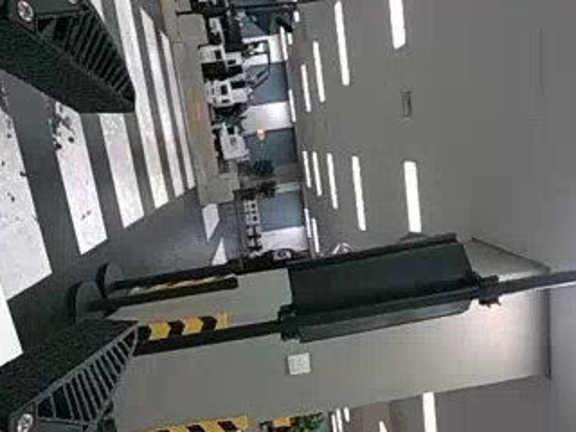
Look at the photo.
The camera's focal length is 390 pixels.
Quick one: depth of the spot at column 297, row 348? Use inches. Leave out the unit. 90.5
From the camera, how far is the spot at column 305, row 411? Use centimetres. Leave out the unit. 234.9
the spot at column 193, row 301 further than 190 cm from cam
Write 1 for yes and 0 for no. 1
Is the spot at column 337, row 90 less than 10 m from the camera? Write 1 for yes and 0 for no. 1
